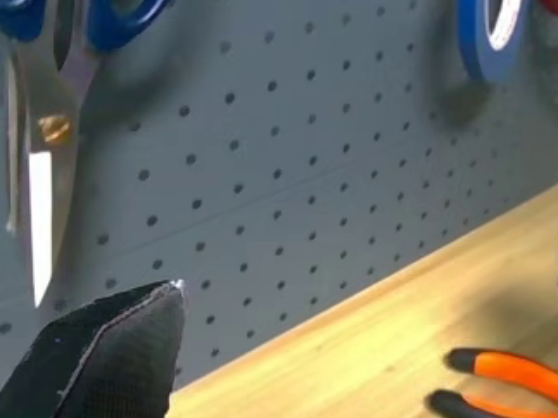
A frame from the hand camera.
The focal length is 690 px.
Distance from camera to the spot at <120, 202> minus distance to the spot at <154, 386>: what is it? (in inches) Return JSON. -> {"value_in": 8.6}
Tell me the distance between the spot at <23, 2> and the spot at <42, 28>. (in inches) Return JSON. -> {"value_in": 0.4}
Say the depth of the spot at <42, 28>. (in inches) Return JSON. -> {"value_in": 9.1}
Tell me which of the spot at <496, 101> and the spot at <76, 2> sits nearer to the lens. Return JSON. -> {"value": "spot at <76, 2>"}
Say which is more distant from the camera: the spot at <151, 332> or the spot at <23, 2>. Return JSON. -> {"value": "spot at <23, 2>"}
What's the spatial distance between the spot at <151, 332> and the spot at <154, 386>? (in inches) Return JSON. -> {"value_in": 0.3}
